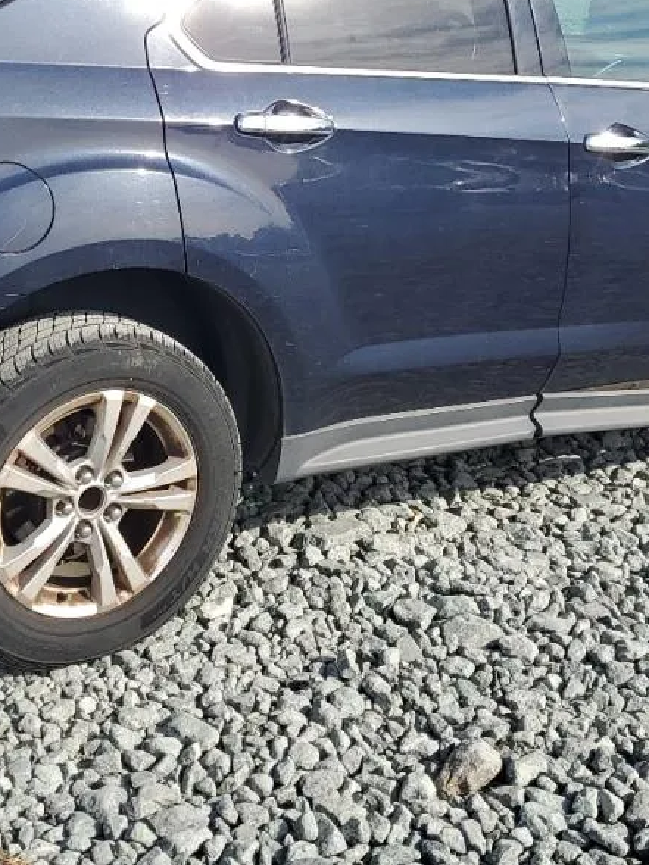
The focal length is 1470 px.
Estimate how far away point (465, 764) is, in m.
3.062
